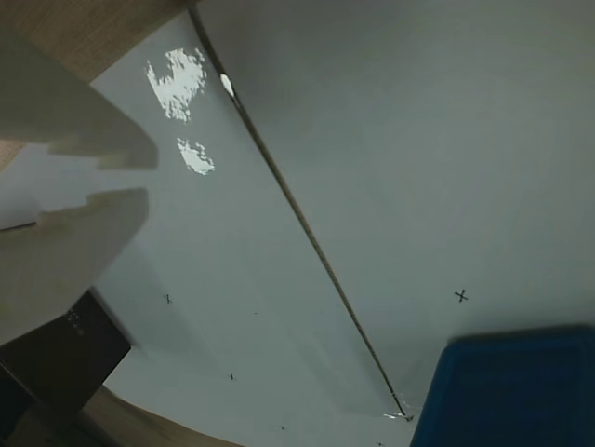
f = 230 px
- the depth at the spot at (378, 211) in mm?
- 120 mm
